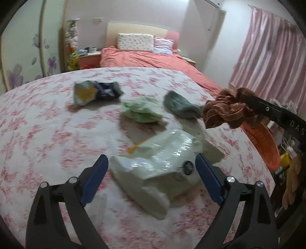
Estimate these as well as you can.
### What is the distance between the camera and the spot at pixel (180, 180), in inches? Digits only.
4.9

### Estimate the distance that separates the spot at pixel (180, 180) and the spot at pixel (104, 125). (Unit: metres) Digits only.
0.146

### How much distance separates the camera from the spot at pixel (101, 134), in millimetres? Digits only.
177

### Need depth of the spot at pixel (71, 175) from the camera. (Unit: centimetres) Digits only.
11.9

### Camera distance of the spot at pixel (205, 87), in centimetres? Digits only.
114.1

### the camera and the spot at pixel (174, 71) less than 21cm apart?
No

